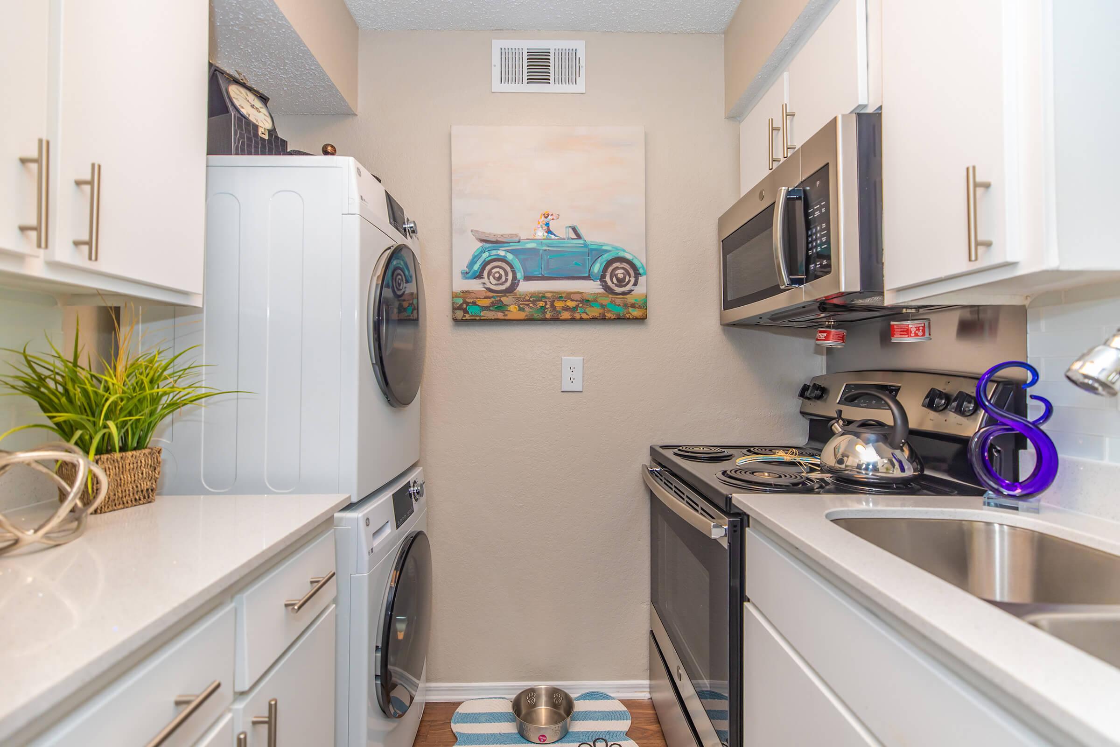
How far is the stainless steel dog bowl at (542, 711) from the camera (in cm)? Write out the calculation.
Edge pixels: (511, 705), (574, 705)
Real size ≈ 23.5 cm
Apparent size = 574 - 511 = 63 px
Focal length ≈ 540 px
Depth = focal length * real size / apparent size = 540 * 23.5 / 63 = 201.4 cm
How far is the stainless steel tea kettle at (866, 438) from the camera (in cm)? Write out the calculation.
Edge pixels: (820, 462), (921, 462)
Real size ≈ 25.7 cm
Apparent size = 921 - 820 = 101 px
Depth = focal length * real size / apparent size = 540 * 25.7 / 101 = 137.4 cm
